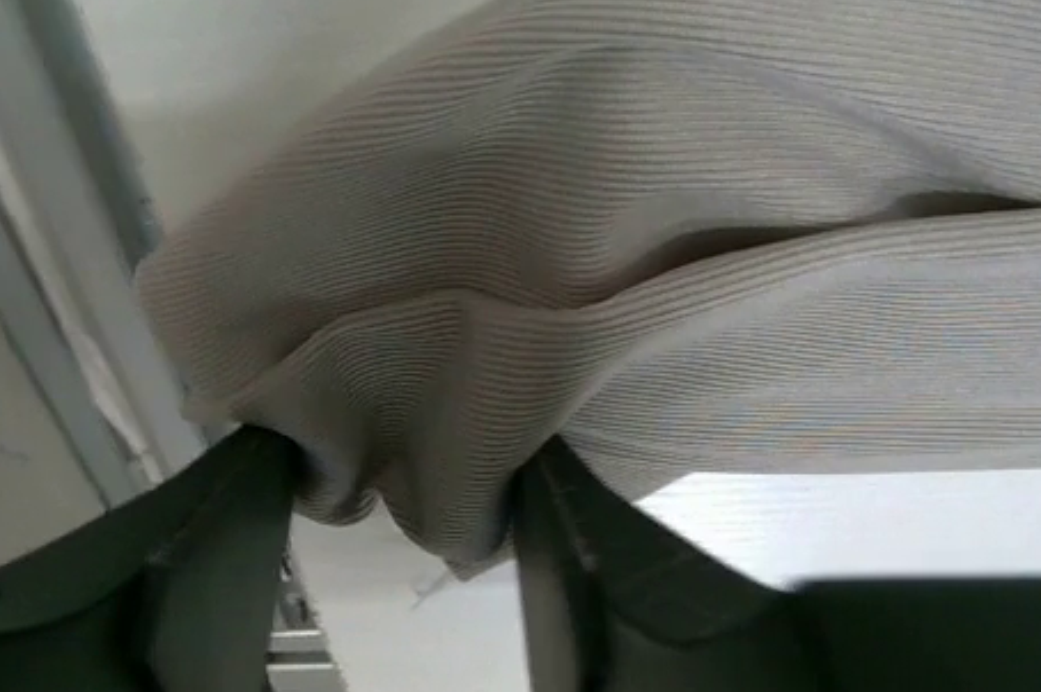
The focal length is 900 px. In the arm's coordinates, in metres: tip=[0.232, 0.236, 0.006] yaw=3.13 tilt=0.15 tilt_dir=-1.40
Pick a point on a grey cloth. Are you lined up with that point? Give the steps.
Grey cloth: at (796, 182)
Going straight down, the gripper lands at: (397, 435)
Offset right in the image: about 0.051 m
Offset up in the image: about 0.052 m
Image right, in the arm's axes = (cos(yaw), sin(yaw)) = (cos(3.13), sin(3.13)) = (-1.000, 0.012)
Image up, in the arm's axes = (-sin(yaw), cos(yaw)) = (-0.012, -1.000)
Move = offset right * image right + offset up * image up = 0.051 * (-1.000, 0.012) + 0.052 * (-0.012, -1.000) = (-0.052, -0.051) m
New position = tip + move = (0.232, 0.236) + (-0.052, -0.051) = (0.180, 0.185) m
Length of the move = sqrt((-0.052)^2 + (-0.051)^2) = 0.073 m
Lined up (within 0.02 m)? 0.073 >= 0.02, so no
